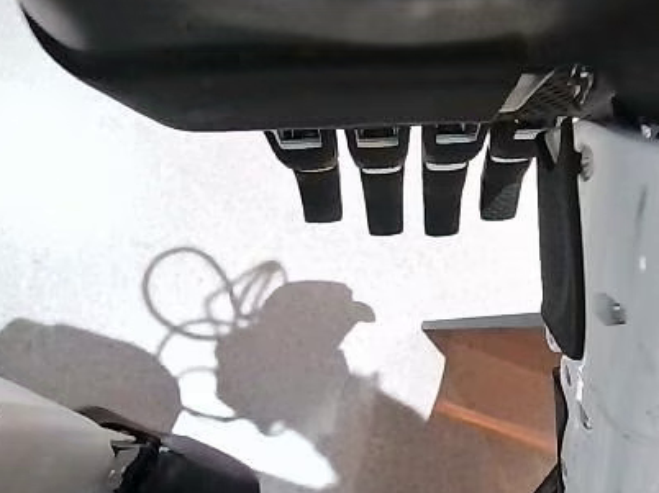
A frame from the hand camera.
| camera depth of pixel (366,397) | 54 centimetres |
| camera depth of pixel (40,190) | 55 centimetres |
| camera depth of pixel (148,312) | 53 centimetres |
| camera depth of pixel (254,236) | 57 centimetres |
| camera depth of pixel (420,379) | 55 centimetres |
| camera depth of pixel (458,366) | 56 centimetres |
